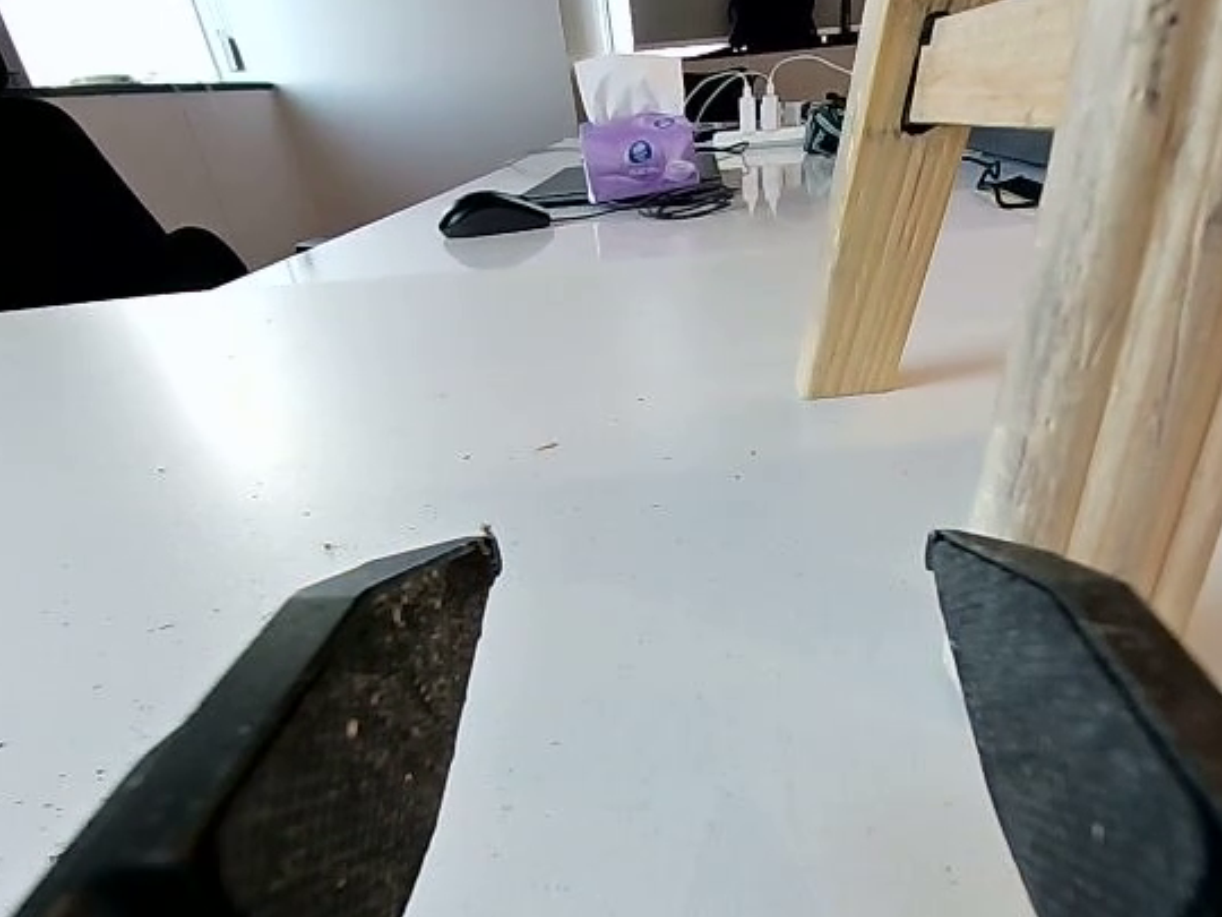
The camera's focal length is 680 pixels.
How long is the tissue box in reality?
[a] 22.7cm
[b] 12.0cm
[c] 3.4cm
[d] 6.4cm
b

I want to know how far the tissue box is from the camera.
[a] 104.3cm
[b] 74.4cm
b

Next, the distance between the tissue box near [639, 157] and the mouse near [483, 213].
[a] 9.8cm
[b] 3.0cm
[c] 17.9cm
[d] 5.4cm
c

